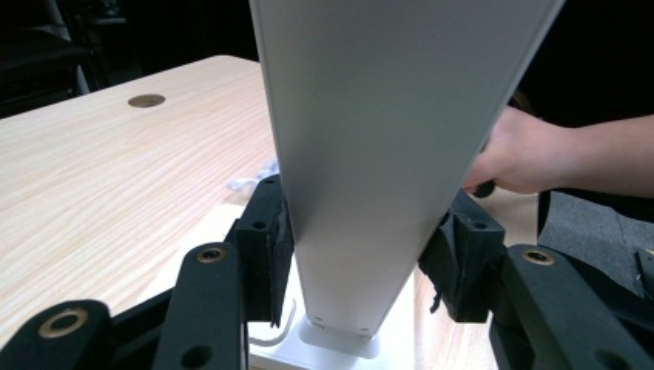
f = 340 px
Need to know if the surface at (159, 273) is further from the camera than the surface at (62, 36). No.
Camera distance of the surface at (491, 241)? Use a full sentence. The surface at (491, 241) sits 7.8 centimeters from the camera.
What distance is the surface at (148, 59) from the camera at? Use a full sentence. Seen from the camera, the surface at (148, 59) lies at a depth of 156.5 centimeters.
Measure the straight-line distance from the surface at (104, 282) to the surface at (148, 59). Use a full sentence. As the crow flies, the surface at (104, 282) to the surface at (148, 59) is 163.5 centimeters.
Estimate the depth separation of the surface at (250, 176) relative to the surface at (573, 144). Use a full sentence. In this image, the surface at (250, 176) is behind the surface at (573, 144) by roughly 6.3 centimeters.
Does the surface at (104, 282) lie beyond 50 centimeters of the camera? No.
